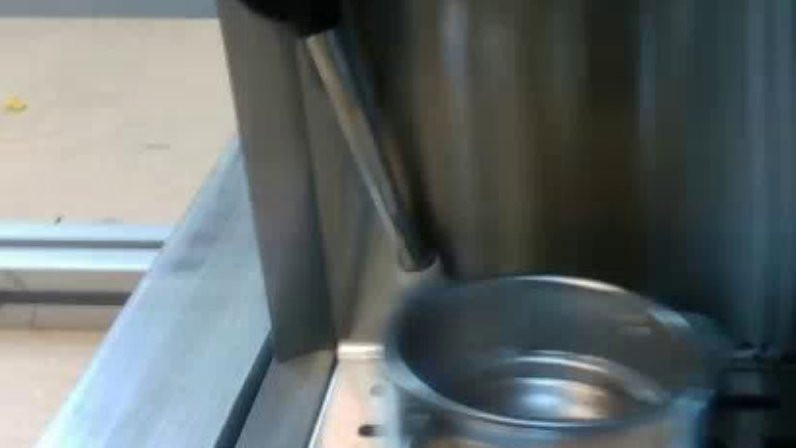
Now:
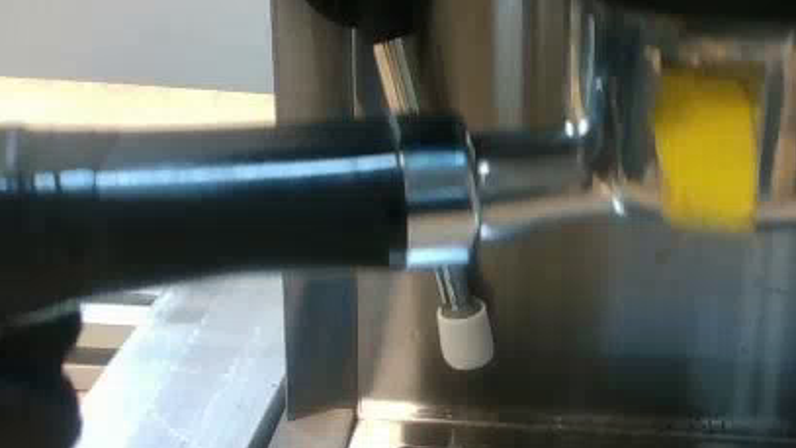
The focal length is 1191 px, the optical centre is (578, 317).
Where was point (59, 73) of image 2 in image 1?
[76, 11]
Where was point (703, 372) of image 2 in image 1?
hidden
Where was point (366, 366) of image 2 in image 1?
[343, 315]
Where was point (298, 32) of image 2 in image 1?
[246, 21]
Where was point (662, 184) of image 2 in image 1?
moved
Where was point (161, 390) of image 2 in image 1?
[164, 339]
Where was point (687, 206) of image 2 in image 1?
moved
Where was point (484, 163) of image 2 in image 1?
moved
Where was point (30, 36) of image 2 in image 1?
out of view
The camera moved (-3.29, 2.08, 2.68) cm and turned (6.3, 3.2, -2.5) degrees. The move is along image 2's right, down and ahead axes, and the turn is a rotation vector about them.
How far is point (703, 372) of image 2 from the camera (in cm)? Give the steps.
In image 1: hidden, so can't triangulate
Depth by eye ≈ 31.4 cm
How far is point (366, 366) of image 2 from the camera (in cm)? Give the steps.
In image 1: (343, 315)
Lens distortion: small
Without the rotation = (343, 315) rotated by (-6.3, -3.2, 2.5) degrees = (269, 435)
Parallax in x = 269 - 366 = -97 px
Pixels from centre = 269 - 578 = -309 px
Depth = (focal length × move right - pixels from centre × move ahead) / parallax = (1191 × (-3.29) - (-309) × 2.68) / (-97) = (-3918.39 - (-828.12)) / (-97) = -3090.27 / (-97) = 31.9 cm
